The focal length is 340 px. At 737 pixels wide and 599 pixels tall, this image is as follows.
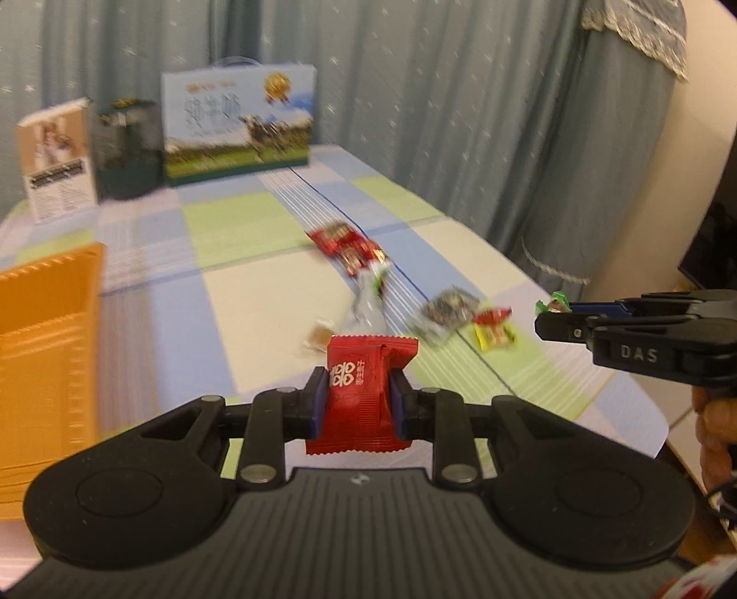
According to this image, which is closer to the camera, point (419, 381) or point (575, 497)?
point (575, 497)

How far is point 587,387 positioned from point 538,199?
118.3 cm

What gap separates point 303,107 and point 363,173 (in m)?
0.176

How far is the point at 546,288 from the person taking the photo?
4.202 feet

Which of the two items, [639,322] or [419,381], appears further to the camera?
[419,381]

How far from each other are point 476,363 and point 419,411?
0.770 feet

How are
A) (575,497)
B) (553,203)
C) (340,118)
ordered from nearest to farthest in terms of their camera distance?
1. (575,497)
2. (340,118)
3. (553,203)

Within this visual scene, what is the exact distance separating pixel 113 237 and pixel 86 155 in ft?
0.580

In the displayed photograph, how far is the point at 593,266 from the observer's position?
1188mm

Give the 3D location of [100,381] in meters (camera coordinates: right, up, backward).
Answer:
(-0.228, -0.079, -0.231)

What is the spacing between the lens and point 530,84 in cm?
91.3

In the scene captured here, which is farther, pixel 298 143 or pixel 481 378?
pixel 298 143

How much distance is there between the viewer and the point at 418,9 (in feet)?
2.215

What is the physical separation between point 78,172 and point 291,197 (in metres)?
0.382

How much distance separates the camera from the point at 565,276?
1.226 meters

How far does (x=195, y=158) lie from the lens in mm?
513

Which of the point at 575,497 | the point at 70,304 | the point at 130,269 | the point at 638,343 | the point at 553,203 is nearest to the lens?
the point at 575,497

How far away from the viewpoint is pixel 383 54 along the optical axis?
2.417 ft

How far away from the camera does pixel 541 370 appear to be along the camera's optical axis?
311 millimetres

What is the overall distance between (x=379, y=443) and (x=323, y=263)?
0.296 m

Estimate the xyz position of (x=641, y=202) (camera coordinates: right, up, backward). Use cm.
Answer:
(119.4, 37.6, -105.8)

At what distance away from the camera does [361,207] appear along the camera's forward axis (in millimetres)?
525

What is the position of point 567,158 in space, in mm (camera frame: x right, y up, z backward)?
(766, 492, -1032)
